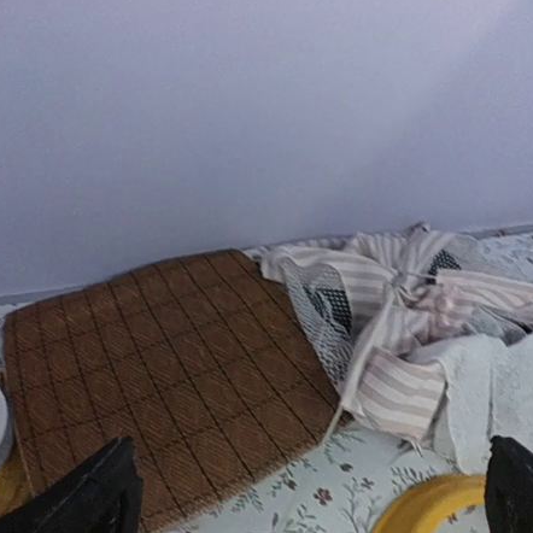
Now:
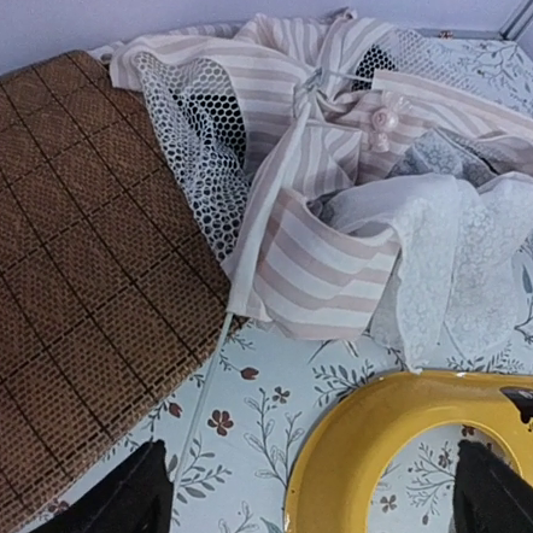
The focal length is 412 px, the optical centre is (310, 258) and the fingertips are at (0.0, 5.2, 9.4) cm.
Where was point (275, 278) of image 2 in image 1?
[369, 390]
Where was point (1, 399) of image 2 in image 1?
[180, 448]
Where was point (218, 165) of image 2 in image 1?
[334, 333]
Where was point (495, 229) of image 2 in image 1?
[521, 369]
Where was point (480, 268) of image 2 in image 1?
[512, 397]
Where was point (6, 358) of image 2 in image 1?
[188, 425]
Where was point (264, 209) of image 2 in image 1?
[363, 356]
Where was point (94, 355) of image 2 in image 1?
[249, 431]
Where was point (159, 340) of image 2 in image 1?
[293, 428]
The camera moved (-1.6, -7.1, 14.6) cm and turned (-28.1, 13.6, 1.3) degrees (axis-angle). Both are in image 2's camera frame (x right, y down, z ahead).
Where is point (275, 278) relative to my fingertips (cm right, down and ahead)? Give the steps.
In image 1: (369, 390)
Lens distortion: too large to triangulate
Depth ≈ 20.6 cm
Right of the camera = (x - centre x) × depth / focal length = (275 - 310) × 20.6 / 412 = -1.8 cm
Down from the camera = (y - centre y) × depth / focal length = (278 - 258) × 20.6 / 412 = 1.0 cm
From the fingertips = (right, down, depth) - fingertips = (-1.8, 1.0, 20.6) - (0.0, 5.2, 9.4) = (-1.8, -4.2, 11.2) cm
If I closed now, would that point be between the fingertips? no
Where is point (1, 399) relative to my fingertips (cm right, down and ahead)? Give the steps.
In image 1: (180, 448)
Lens distortion: large, but it has little effect on this depth
Without the rotation = (180, 448) rotated by (28.1, -13.6, -1.3) degrees = (82, 245)
Shift in y = 245 - 399 = -154 px
Pixels from centre = 245 - 258 = -13 px
Depth = (focal length × move down - pixels from centre × move ahead) / shift = (412 × (-7.1) - (-13) × 14.6) / (-154) = (-2925.2 - (-189.8)) / (-154) = -2735.4 / (-154) = 17.8 cm
Right of the camera ≈ -17.5 cm
Down from the camera ≈ 8.0 cm
From the fingertips = (right, down, depth) - fingertips = (-17.5, 8.0, 17.8) - (0.0, 5.2, 9.4) = (-17.5, 2.8, 8.4) cm
If I closed now, would that point be between the fingertips? no
